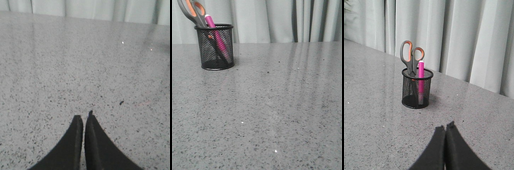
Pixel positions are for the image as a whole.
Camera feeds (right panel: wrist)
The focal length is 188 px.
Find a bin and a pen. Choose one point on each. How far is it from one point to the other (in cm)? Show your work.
Bin: at (417, 90), depth ≈ 52.8 cm
Pen: at (421, 70), depth ≈ 55.5 cm
Difference in the image plane ≈ 5.7 cm
Depth difference = 55.5 − 52.8 = 2.7 cm
Straight-line distance = √(difference in the image plane² + depth difference²) = √(5.7² + 2.7²) = 6.3 cm
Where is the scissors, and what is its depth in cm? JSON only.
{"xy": [411, 55], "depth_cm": 54.9}
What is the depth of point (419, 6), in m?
0.84
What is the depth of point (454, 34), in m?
0.75
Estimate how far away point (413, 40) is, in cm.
89.3
